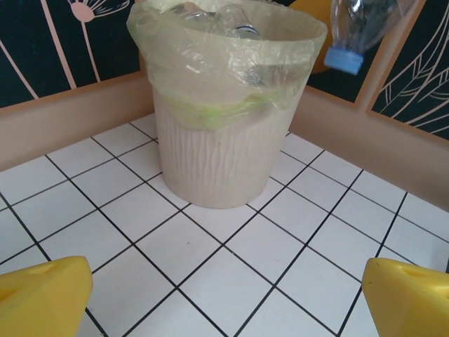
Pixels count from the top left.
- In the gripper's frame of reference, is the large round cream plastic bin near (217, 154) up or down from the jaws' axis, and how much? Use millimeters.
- Down: 90 millimetres.
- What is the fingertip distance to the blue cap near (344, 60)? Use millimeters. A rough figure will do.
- Approximately 226 millimetres.
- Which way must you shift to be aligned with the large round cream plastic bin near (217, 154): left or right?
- Left.
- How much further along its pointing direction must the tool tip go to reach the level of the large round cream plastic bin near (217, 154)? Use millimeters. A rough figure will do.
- Approximately 310 millimetres.
